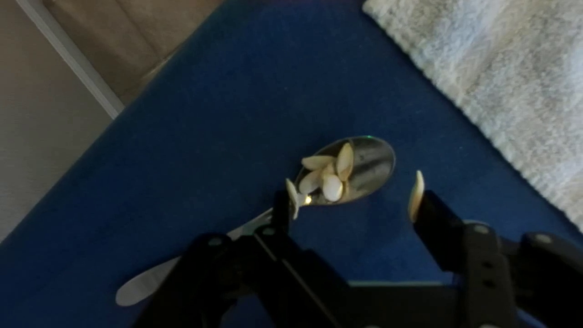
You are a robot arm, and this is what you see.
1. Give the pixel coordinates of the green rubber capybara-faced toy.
I don't see any green rubber capybara-faced toy in this image.
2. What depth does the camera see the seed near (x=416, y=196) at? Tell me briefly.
The seed near (x=416, y=196) appears at a camera distance of 166 mm.
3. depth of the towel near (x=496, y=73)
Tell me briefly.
The towel near (x=496, y=73) is at a depth of 171 mm.
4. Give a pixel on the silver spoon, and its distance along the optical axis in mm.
(x=375, y=166), 167 mm
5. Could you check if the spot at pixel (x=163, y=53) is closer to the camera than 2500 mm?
yes
